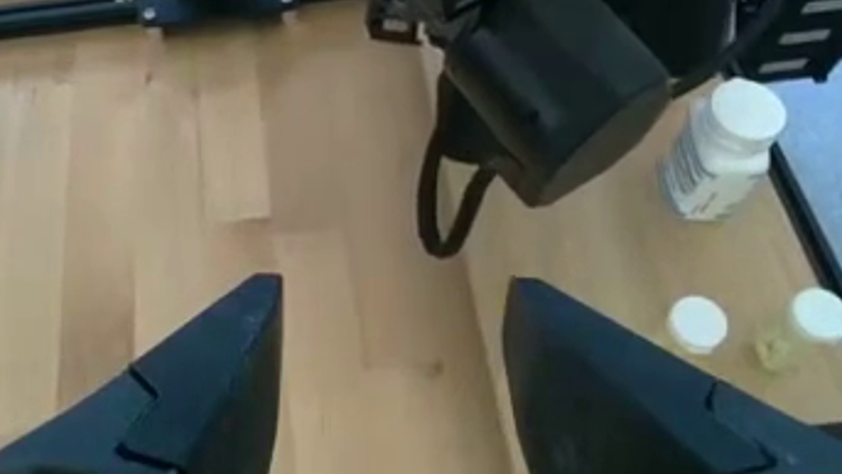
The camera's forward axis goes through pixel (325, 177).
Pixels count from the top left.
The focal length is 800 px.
Please state where the small white bottle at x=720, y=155 is relative to the camera as three numbers (x, y, z) in centimeters, using axes x right, y up, z backward.
[21.3, 1.0, -42.7]
